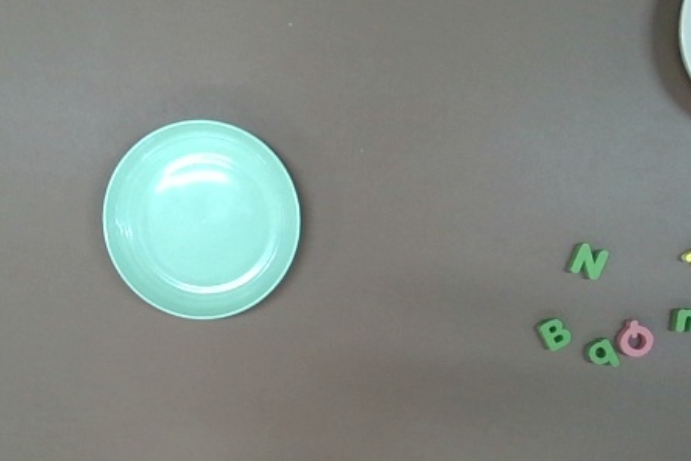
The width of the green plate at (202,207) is 19.9 centimeters.
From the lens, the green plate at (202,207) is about 62.0 centimeters away.
